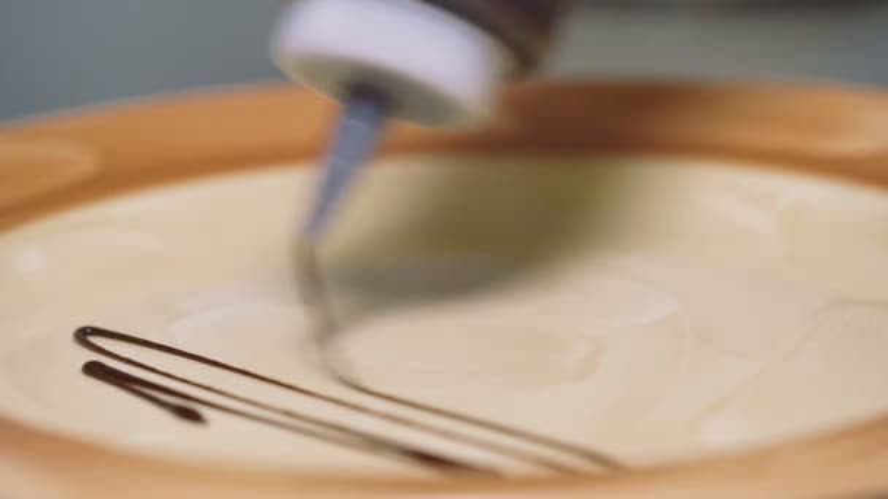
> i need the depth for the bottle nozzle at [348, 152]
Approximately 0.343 meters.
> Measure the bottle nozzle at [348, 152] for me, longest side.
Approximately 0.032 meters.
